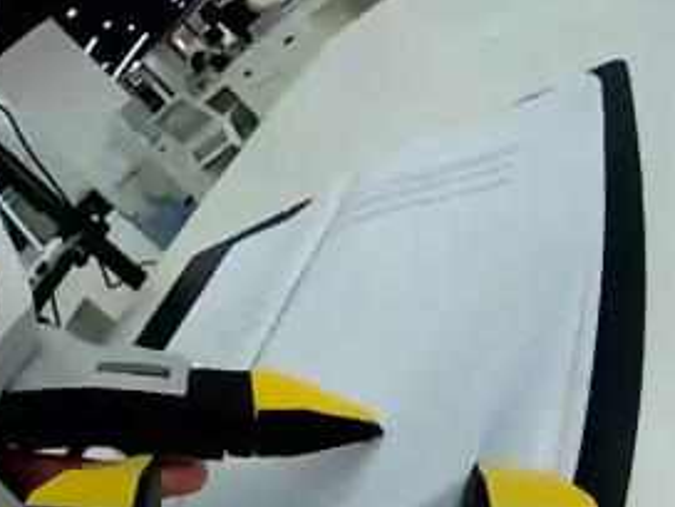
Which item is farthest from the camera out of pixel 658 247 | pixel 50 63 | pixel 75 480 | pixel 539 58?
pixel 50 63

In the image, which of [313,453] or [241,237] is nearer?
[313,453]

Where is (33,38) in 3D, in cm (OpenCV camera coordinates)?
(-285.2, -204.2, 406.0)

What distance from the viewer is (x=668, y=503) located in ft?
0.33

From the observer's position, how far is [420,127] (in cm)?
38.5

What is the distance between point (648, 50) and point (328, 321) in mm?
228

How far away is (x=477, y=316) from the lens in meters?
0.19

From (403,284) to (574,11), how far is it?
0.26 m

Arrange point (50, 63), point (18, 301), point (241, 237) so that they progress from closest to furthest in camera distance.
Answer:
point (18, 301) → point (241, 237) → point (50, 63)

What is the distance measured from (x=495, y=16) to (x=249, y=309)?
1.159 feet

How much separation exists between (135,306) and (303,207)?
0.32m

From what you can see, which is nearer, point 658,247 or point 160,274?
point 658,247

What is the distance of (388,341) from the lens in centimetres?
22.1

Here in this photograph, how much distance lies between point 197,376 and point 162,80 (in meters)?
5.44

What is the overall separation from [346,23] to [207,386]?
2876 millimetres

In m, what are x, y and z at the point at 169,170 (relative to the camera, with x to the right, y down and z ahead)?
(-1.214, -0.606, 3.645)

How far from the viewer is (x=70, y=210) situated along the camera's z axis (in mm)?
694

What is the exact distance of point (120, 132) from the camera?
384.6 cm

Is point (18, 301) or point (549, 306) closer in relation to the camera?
point (18, 301)

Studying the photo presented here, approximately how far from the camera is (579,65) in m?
0.28

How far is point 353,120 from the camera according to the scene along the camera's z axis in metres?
0.53

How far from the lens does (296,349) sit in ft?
0.89

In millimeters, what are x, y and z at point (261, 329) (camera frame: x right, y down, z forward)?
(-46, 47, 317)
